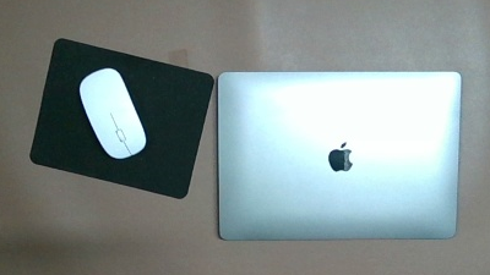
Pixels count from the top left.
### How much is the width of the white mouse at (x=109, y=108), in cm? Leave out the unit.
5.5

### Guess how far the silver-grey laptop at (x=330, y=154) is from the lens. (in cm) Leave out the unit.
59.6

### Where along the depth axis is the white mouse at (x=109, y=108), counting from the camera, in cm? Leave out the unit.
57.9

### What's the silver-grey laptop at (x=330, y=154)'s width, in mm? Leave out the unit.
209

